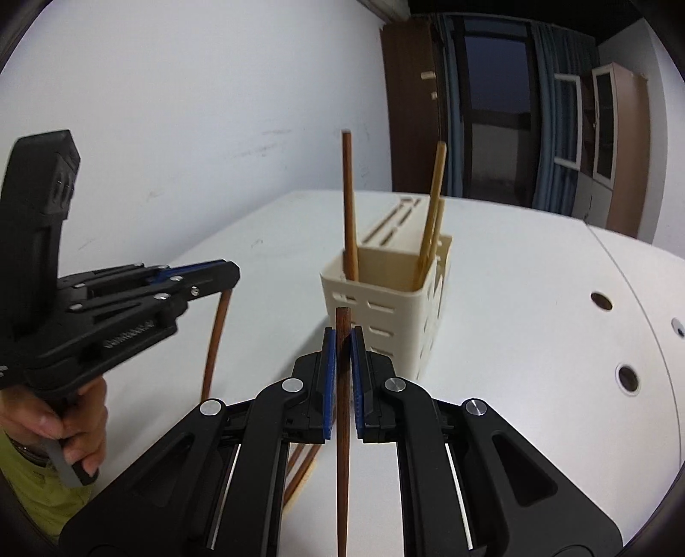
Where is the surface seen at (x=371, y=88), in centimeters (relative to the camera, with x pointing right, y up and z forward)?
(22.2, 132.2, 154.9)

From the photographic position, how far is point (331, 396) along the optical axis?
0.081 meters

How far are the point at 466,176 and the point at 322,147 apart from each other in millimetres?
2229

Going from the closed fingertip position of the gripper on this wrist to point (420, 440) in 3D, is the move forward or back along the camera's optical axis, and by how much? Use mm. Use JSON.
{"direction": "back", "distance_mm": 72}

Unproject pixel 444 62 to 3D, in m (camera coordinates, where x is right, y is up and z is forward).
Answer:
(1.100, 2.230, 1.963)

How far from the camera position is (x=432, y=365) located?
0.939 ft

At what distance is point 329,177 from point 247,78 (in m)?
0.708

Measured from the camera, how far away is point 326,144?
49.04 inches

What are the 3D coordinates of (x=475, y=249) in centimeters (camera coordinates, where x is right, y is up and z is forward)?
(28.5, 5.0, 50.6)

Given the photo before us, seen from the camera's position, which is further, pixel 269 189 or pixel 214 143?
pixel 269 189

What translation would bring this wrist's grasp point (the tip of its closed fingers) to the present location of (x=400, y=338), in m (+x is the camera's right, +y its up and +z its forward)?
(0.043, -0.013, 0.060)

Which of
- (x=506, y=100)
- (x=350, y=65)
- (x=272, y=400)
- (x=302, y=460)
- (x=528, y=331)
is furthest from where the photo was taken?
(x=506, y=100)

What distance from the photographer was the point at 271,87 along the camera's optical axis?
840mm

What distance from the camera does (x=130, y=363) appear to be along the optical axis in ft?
1.012

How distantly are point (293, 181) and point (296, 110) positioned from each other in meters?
0.335

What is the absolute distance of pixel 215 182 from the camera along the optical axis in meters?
0.757

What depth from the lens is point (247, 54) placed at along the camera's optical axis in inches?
26.92

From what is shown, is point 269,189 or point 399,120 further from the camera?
point 399,120

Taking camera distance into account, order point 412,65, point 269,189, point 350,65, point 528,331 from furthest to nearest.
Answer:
point 412,65 > point 350,65 > point 269,189 > point 528,331

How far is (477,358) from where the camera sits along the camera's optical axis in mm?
282

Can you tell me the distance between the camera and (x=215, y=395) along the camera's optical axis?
272 mm

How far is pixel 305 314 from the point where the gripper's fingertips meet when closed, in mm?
269

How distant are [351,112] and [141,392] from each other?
1652 mm

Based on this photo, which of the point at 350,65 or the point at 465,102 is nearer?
the point at 350,65

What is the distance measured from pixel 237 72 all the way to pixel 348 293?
95.6 cm

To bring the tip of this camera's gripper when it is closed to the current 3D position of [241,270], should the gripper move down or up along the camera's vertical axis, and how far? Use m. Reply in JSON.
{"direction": "up", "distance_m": 0.042}

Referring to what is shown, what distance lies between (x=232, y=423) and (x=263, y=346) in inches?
11.28
